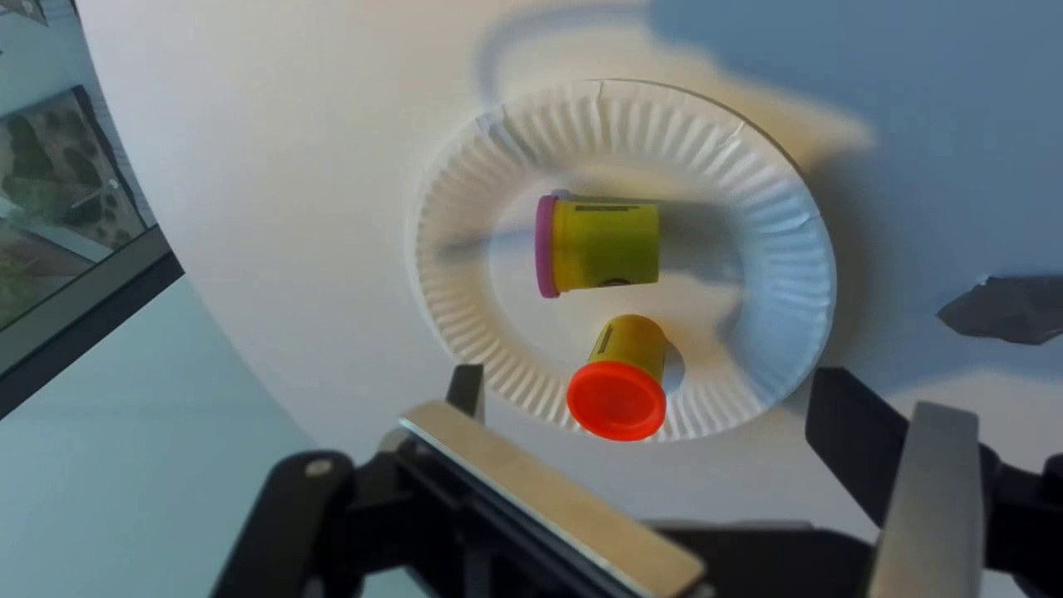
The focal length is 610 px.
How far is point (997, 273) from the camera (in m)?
0.271
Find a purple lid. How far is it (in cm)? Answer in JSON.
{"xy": [544, 213], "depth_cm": 27.3}
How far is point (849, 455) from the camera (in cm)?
13.1
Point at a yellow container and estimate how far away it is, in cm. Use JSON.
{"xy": [618, 404], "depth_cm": 30.7}
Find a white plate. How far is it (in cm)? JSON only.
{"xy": [633, 139], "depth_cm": 27.0}
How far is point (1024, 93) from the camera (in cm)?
22.7
